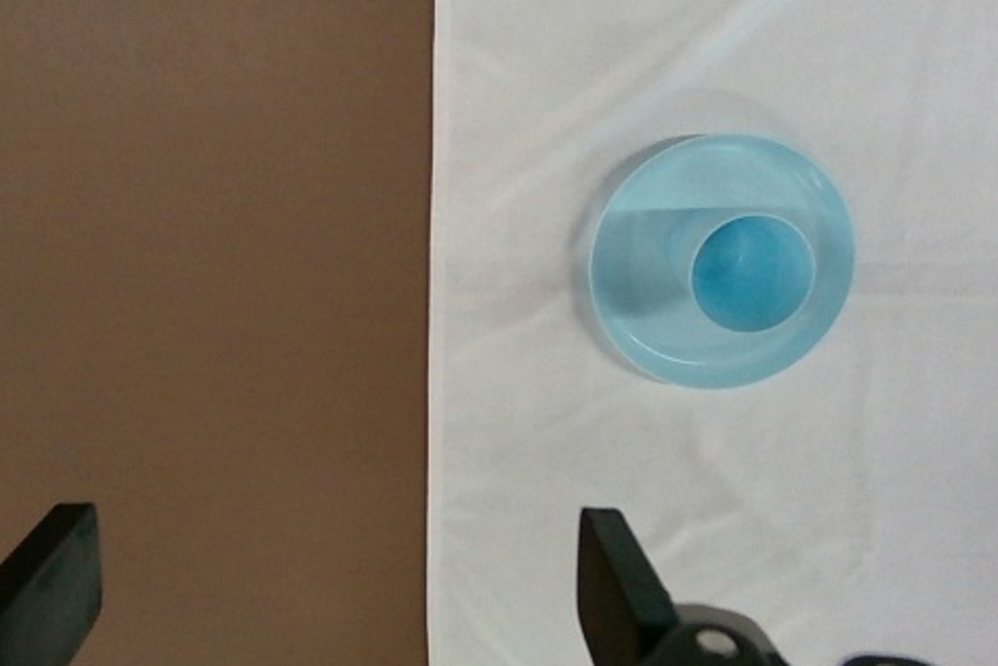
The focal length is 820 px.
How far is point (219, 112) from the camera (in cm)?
57.3
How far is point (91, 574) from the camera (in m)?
0.148
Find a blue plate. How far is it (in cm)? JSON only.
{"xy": [715, 175], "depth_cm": 56.6}
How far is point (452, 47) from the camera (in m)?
0.558
